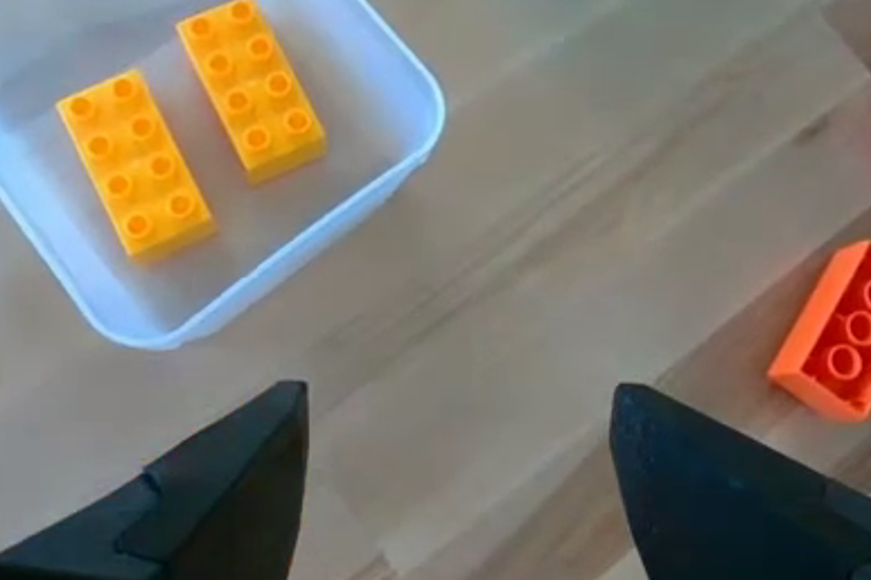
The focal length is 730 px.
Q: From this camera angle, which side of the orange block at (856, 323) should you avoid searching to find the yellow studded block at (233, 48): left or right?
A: right
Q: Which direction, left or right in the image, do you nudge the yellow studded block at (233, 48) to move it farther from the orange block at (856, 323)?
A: left
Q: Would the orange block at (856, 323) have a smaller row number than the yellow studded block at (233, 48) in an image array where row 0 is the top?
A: no
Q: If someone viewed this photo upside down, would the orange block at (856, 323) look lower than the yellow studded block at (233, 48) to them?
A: no
